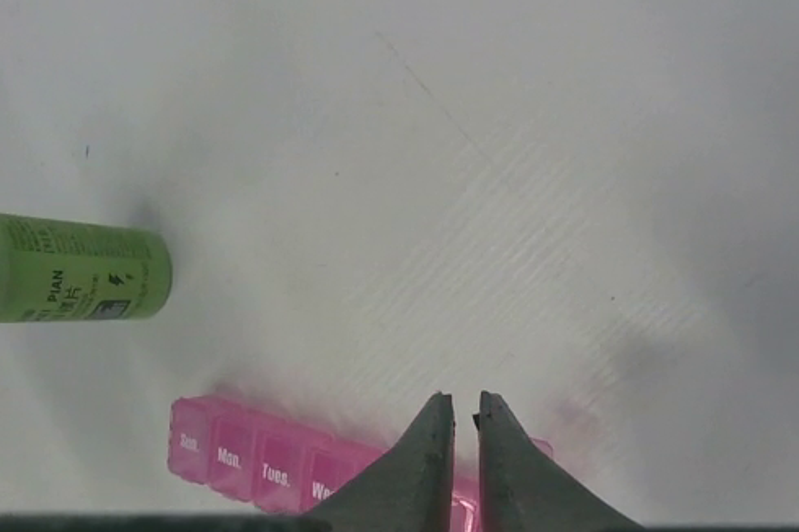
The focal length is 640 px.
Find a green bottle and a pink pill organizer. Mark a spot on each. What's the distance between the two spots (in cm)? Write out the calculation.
Green bottle: pixel (18, 270), depth ~ 27.3 cm
Pink pill organizer: pixel (276, 462), depth ~ 28.8 cm
Offset across the image ~ 13.8 cm
Depth offset = 28.8 - 27.3 = 1.5 cm
Distance = sqrt(offset across the image**2 + depth offset**2) = sqrt(13.8**2 + 1.5**2) = 13.9 cm
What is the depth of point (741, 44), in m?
0.221
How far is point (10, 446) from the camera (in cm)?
41.3
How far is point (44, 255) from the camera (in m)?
0.282
